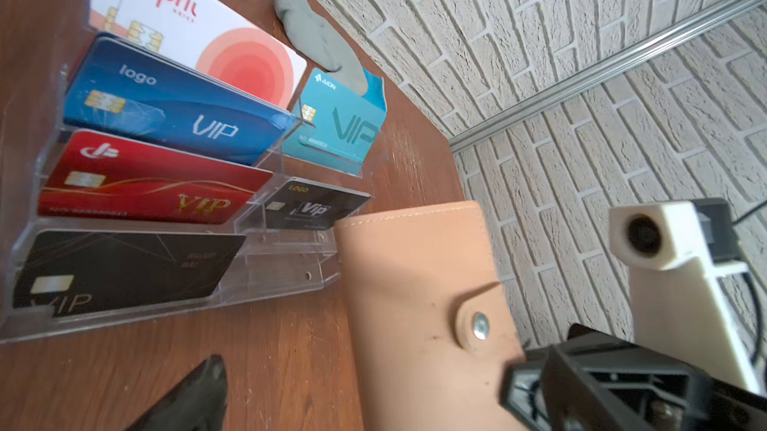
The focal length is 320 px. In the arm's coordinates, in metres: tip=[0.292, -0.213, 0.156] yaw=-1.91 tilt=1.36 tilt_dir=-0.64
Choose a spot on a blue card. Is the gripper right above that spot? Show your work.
Blue card: at (139, 96)
Where the gripper would land: (141, 424)
Offset right in the image ≈ -0.083 m
Offset up in the image ≈ 0.090 m
Image right, in the arm's axes = (cos(yaw), sin(yaw)) = (cos(-1.91), sin(-1.91)) = (-0.333, -0.943)
Image up, in the arm's axes = (-sin(yaw), cos(yaw)) = (0.943, -0.333)
Move = offset right × image right + offset up × image up = -0.083 × (-0.333, -0.943) + 0.090 × (0.943, -0.333) = (0.113, 0.048) m
Goal = tip + move = (0.292, -0.213) + (0.113, 0.048) = (0.405, -0.165) m
Distance to move = √(0.113² + 0.048²) = 0.123 m
Lined up (within 0.02 m)? 0.123 ≥ 0.02, so no
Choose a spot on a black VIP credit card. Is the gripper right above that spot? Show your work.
Black VIP credit card: at (88, 271)
Where the gripper would land: (141, 424)
Offset right in the image ≈ -0.057 m
Offset up in the image ≈ 0.042 m
Image right, in the arm's axes = (cos(yaw), sin(yaw)) = (cos(-1.91), sin(-1.91)) = (-0.333, -0.943)
Image up, in the arm's axes = (-sin(yaw), cos(yaw)) = (0.943, -0.333)
Move = offset right × image right + offset up × image up = -0.057 × (-0.333, -0.943) + 0.042 × (0.943, -0.333) = (0.059, 0.040) m
Goal = tip + move = (0.292, -0.213) + (0.059, 0.040) = (0.351, -0.173) m
Distance to move = √(0.059² + 0.040²) = 0.071 m
Lined up (within 0.02 m)? 0.071 ≥ 0.02, so no
